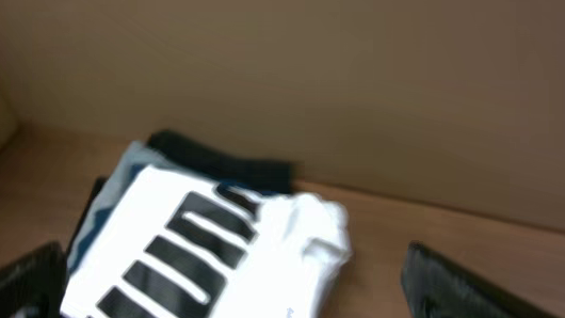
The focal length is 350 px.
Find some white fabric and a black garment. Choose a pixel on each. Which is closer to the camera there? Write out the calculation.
White fabric: at (280, 279), depth ≈ 30.1 cm
Black garment: at (265, 174), depth ≈ 47.9 cm
Comparison: 30.1 < 47.9
Closer: white fabric
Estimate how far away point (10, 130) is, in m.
0.56
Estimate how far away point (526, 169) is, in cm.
39.7
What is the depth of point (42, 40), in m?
0.42
